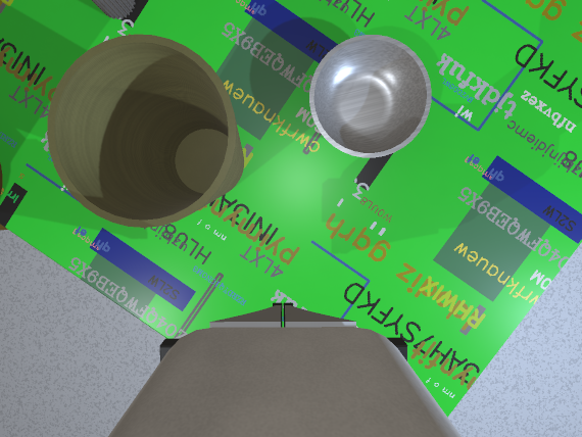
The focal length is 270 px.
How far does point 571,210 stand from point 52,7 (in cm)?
40.0

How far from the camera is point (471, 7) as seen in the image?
7.50 inches

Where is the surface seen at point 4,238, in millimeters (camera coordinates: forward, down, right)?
(824, 63, -910)

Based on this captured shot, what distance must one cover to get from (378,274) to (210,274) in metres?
0.123

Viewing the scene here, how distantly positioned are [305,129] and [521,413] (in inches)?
47.29

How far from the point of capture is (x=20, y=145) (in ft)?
0.626

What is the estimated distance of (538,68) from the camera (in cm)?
19.5

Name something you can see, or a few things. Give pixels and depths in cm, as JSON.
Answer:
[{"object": "bowl", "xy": [370, 96], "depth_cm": 19.0}, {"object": "cup", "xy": [144, 132], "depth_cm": 15.1}]

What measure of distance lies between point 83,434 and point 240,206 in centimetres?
117.6

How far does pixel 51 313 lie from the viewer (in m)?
0.847

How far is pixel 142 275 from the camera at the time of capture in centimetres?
20.1

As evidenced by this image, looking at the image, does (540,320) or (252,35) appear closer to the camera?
(252,35)

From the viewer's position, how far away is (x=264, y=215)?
0.199 m

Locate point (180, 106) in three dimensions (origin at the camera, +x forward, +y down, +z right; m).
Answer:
(0.153, -0.065, -0.065)

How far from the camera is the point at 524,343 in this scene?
88.7cm

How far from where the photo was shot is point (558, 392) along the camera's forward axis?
902mm
